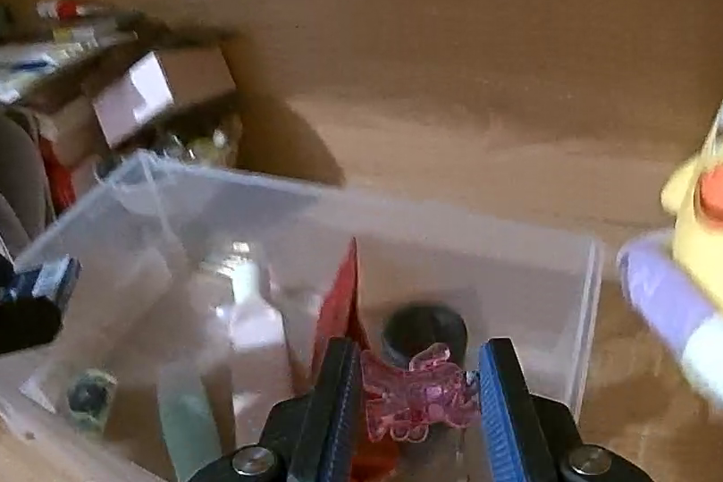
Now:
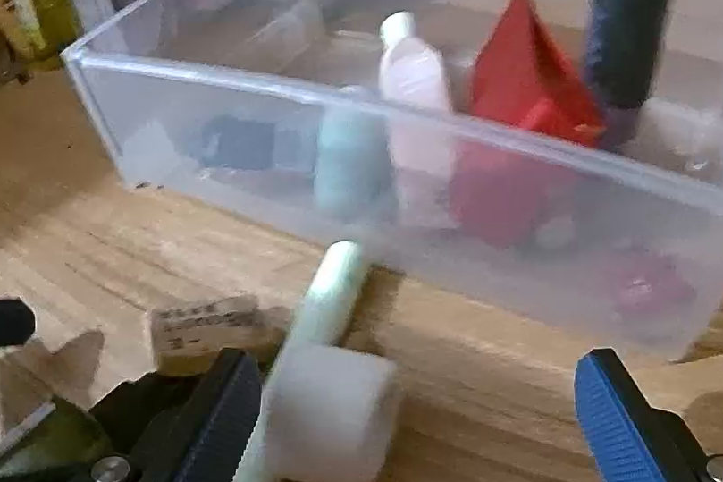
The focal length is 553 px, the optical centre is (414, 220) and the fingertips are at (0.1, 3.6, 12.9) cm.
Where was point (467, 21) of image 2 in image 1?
[323, 245]
